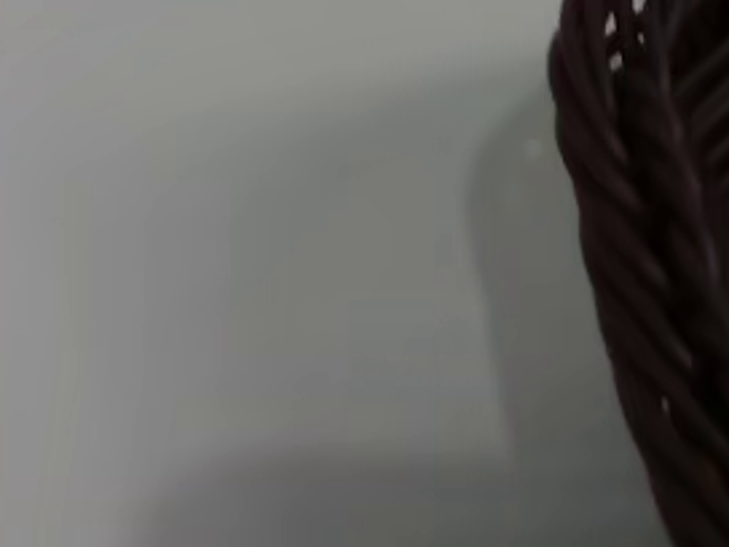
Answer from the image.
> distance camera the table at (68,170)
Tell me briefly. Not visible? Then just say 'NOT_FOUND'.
Roughly 41.3 centimetres.
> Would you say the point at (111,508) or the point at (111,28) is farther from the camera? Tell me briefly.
Farther: the point at (111,28)
